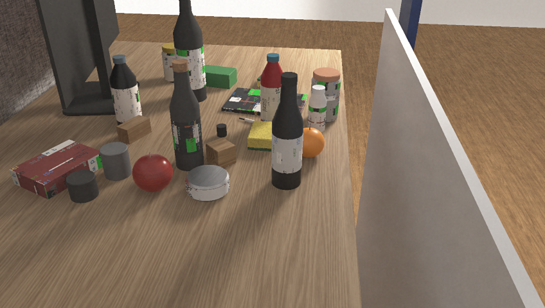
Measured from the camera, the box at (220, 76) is 1.318 m away.
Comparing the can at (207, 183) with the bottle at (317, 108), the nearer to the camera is the can.
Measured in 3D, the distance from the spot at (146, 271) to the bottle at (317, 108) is 0.556 m.
